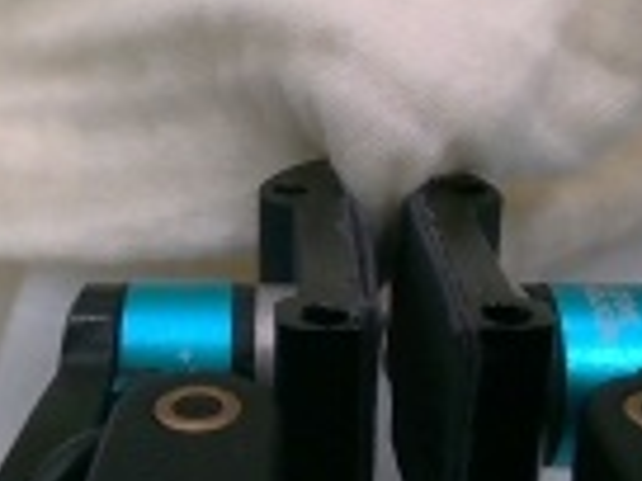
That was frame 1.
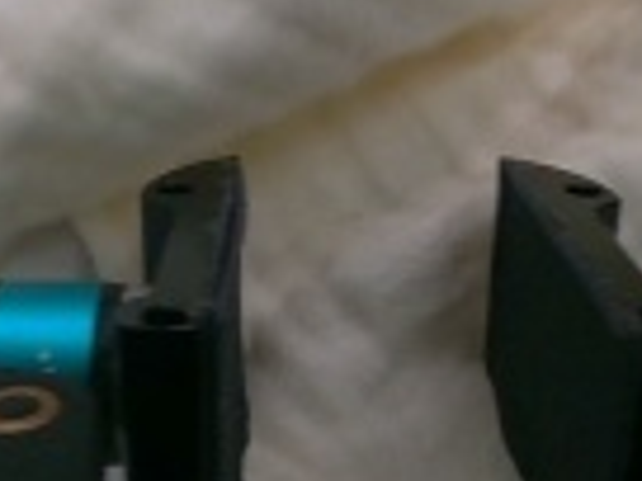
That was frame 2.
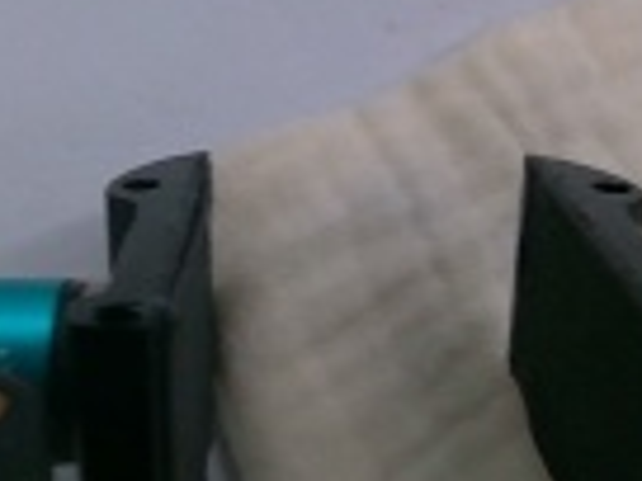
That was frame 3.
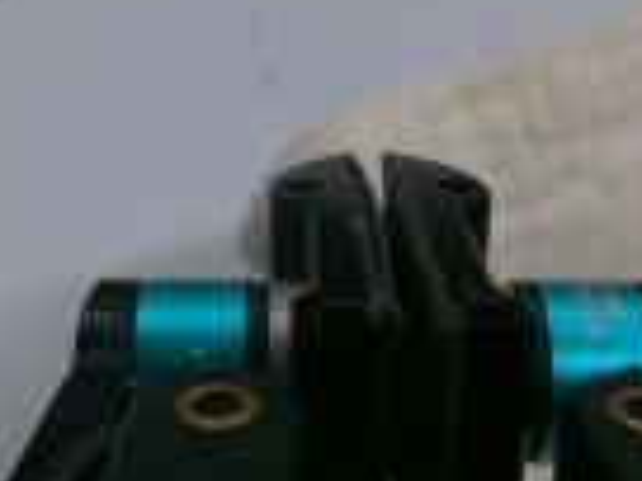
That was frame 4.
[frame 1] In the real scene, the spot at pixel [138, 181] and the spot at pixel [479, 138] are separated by 4.4 cm, point to point.
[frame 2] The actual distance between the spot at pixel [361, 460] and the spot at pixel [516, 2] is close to 6.4 cm.
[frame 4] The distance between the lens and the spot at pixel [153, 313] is 8.7 cm.
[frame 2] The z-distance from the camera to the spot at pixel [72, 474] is 6.3 cm.
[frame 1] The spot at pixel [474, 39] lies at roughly 12.2 cm from the camera.
